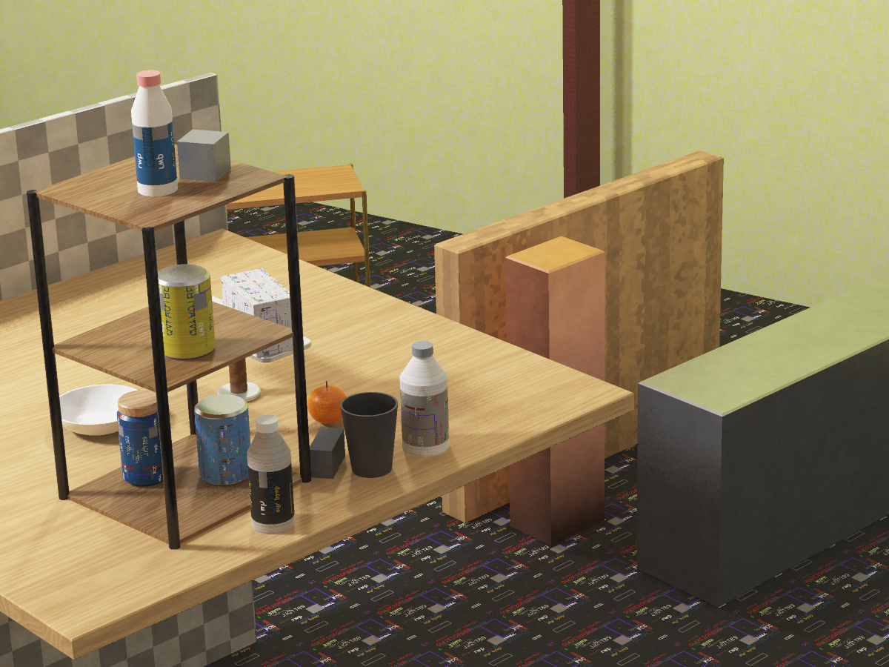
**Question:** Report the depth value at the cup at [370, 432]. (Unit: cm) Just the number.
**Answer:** 314

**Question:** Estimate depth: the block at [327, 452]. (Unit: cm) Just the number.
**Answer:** 317

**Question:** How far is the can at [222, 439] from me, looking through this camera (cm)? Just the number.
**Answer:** 312

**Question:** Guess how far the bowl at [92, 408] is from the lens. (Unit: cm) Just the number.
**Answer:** 340

